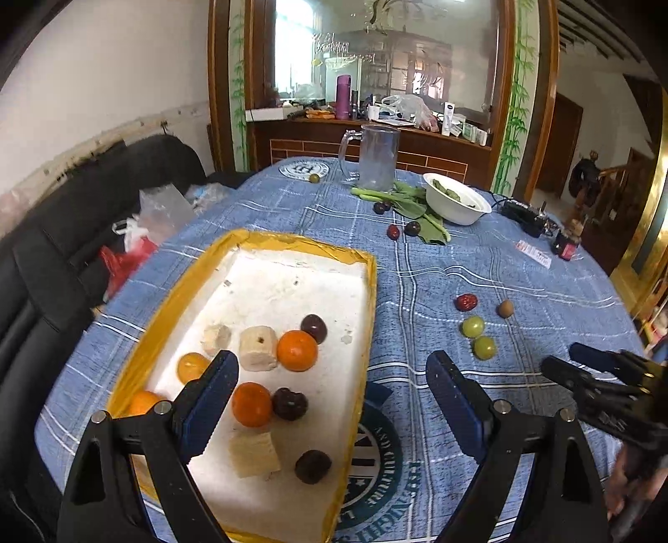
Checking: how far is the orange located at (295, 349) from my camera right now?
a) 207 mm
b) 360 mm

a

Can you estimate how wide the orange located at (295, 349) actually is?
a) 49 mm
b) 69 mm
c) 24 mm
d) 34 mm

d

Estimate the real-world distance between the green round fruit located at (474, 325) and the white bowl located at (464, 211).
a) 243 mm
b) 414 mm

a

